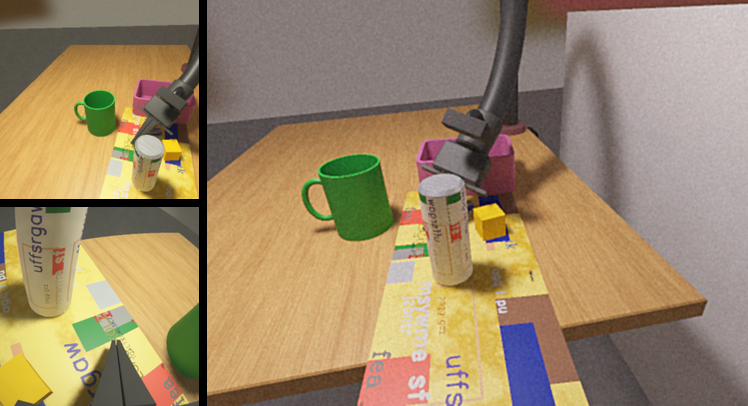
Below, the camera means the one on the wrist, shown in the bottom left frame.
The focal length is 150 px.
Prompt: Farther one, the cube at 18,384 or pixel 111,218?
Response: pixel 111,218

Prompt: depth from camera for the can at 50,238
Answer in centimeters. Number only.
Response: 8.4

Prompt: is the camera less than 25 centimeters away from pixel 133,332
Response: Yes.

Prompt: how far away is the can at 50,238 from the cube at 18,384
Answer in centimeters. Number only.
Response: 10.3

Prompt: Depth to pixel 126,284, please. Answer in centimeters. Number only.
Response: 22.7

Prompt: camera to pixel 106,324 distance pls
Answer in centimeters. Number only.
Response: 17.8

